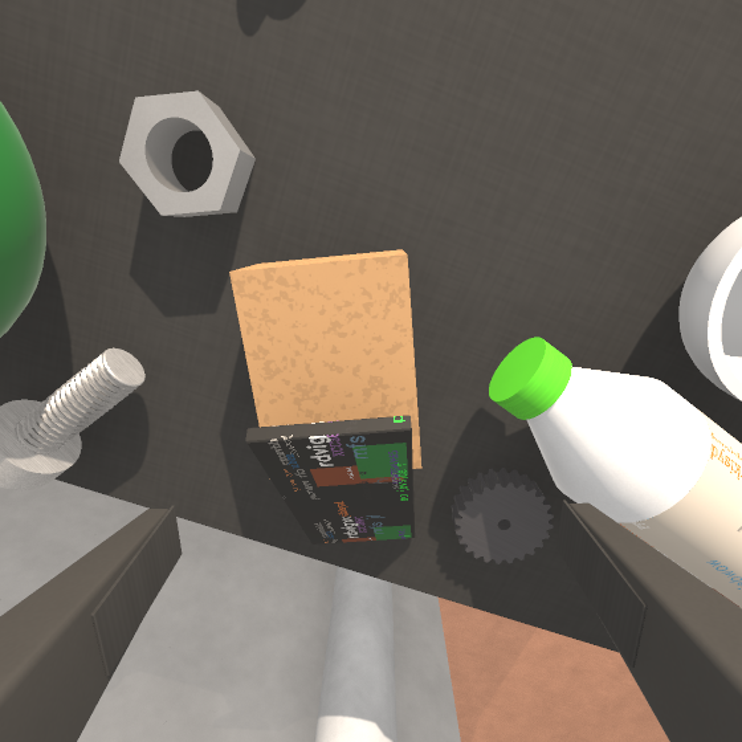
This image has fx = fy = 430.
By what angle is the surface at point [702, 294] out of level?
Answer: 87 deg
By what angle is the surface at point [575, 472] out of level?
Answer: 51 deg
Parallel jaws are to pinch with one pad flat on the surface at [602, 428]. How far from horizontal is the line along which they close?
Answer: 62 deg
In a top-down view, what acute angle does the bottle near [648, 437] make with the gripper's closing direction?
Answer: 36 deg
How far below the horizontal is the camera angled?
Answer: 72 deg
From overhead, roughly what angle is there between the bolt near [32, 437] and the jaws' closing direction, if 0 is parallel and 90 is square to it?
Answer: 35 deg
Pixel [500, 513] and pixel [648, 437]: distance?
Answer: 8 cm
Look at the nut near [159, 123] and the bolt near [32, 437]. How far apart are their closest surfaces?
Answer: 6 cm
